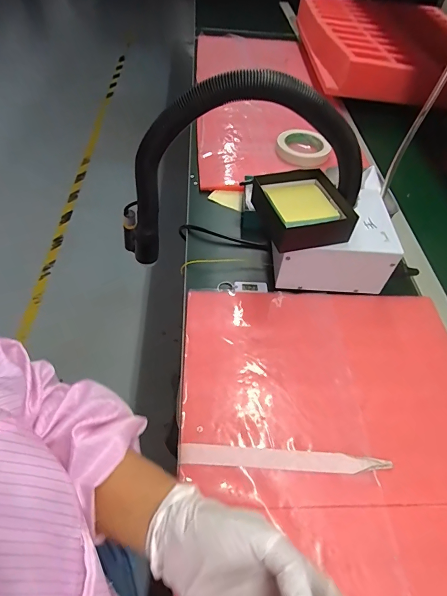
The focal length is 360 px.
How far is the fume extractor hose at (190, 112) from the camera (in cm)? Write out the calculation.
Opposite edges: (134, 166), (362, 166)
Physical size ≈ 28.4 cm
Size in pixels = 362 - 134 = 228 px
Depth = focal length * physical size / size in pixels = 360 * 28.4 / 228 = 44.8 cm
